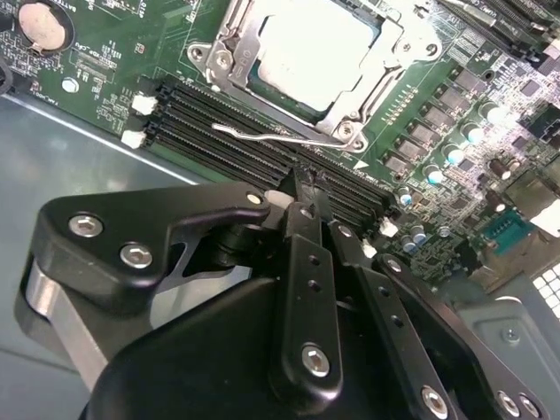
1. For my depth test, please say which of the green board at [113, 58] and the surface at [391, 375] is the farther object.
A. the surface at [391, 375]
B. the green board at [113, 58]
B
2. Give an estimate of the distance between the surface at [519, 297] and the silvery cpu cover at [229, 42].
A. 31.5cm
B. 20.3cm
B
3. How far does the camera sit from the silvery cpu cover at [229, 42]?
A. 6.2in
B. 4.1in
A
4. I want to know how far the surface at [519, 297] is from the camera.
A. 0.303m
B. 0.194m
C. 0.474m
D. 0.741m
B
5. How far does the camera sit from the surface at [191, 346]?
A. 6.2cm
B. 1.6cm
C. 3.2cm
A
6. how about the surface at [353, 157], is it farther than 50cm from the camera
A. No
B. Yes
A
